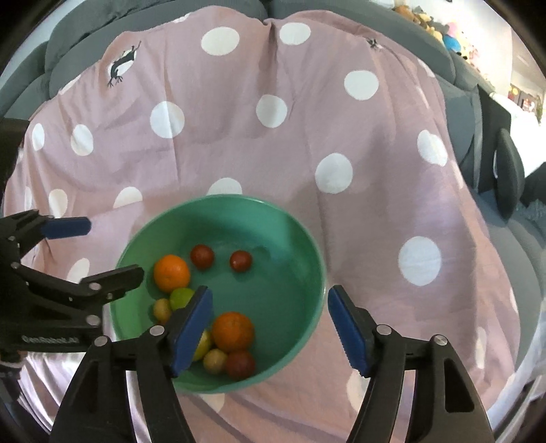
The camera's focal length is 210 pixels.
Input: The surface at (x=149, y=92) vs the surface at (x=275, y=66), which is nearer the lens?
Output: the surface at (x=149, y=92)
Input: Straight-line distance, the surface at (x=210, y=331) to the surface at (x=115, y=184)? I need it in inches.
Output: 14 inches
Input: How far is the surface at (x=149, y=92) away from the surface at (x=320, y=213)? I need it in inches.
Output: 15 inches
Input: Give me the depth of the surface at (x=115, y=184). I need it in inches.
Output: 13 inches
